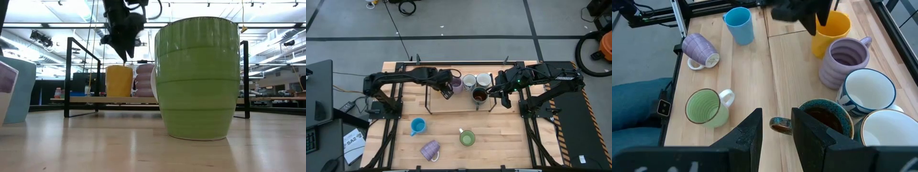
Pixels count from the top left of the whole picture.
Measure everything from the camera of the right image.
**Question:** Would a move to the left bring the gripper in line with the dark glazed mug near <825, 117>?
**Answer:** No.

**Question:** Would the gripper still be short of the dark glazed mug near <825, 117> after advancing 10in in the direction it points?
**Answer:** No.

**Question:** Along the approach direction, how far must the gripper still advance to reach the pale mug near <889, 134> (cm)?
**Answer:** 10.9cm.

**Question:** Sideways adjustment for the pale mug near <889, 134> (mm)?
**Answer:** Right: 191mm.

